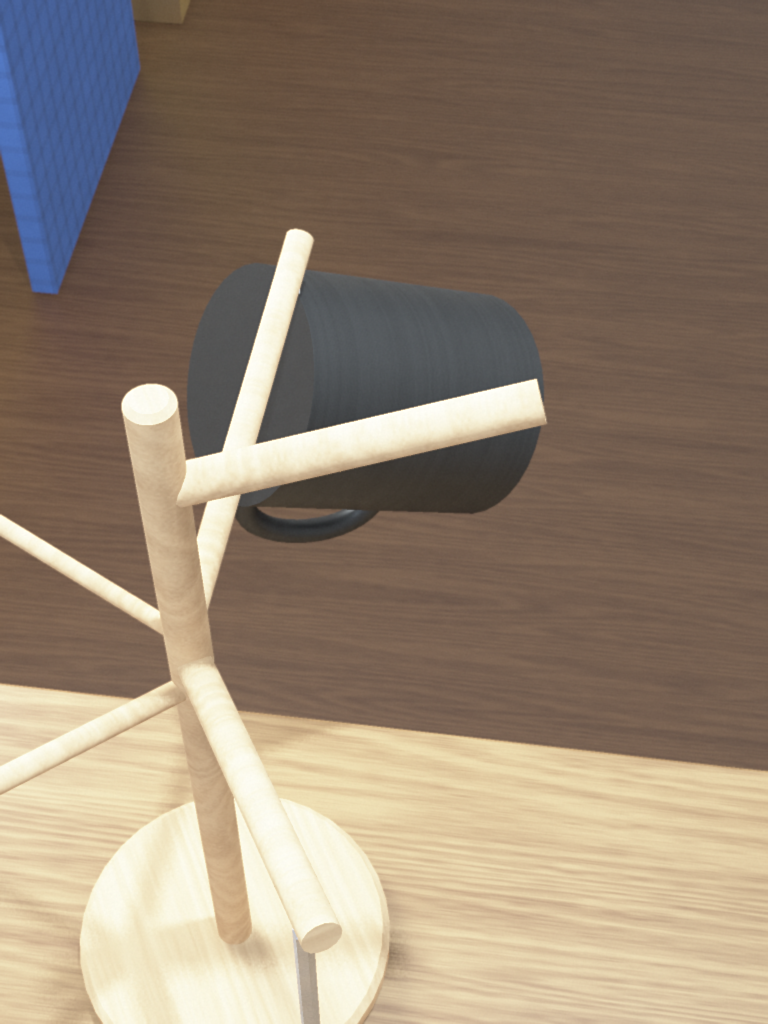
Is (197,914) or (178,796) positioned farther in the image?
(178,796)

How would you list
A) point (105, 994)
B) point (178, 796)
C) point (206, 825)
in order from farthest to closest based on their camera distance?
point (178, 796) > point (105, 994) > point (206, 825)

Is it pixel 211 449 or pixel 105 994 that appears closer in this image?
pixel 211 449

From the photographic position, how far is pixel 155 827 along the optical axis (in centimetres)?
69.8

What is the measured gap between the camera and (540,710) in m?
1.64

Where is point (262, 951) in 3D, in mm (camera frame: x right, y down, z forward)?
(-50, 181, 663)

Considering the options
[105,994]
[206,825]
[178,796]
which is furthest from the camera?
[178,796]

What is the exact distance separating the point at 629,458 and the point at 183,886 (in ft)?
4.09

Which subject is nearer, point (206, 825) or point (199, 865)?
point (206, 825)

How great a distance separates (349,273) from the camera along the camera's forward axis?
2042 millimetres

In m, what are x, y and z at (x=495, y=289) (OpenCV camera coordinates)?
(0.140, -0.280, 2.025)

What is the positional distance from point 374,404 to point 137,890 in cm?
24.7

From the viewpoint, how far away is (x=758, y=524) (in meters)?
1.79

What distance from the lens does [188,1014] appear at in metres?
0.65

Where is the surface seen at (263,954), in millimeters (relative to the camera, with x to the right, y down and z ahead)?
(-50, 182, 663)

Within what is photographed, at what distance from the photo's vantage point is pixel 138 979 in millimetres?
656

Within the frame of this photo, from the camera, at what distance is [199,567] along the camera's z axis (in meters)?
0.47

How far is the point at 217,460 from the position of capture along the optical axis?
43.8cm

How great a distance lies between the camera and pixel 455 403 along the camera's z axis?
429mm

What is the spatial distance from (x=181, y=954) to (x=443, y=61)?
186.0cm

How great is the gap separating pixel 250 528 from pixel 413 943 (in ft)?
0.62

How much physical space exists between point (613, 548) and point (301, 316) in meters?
1.24

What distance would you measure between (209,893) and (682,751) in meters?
1.01
